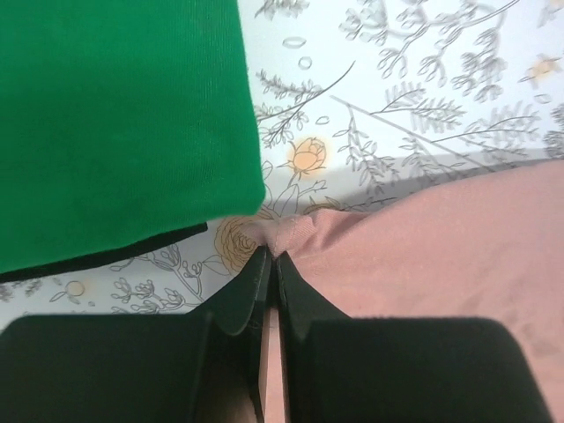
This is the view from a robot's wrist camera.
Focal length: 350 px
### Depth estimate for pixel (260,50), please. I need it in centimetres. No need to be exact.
17 centimetres

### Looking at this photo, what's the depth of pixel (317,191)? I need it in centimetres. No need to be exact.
19 centimetres

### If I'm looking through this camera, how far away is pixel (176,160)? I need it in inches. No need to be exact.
4 inches

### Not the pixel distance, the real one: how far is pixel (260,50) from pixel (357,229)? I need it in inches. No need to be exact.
4 inches

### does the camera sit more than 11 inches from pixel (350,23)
no

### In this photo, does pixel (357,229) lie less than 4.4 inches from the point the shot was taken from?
no

